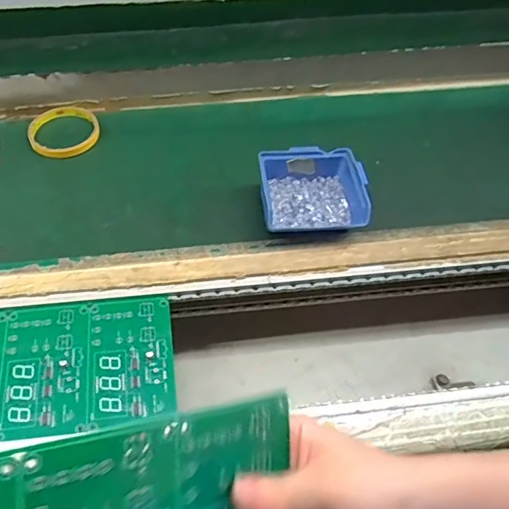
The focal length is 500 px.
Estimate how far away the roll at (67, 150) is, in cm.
61.0
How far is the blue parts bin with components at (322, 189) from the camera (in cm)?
52.5
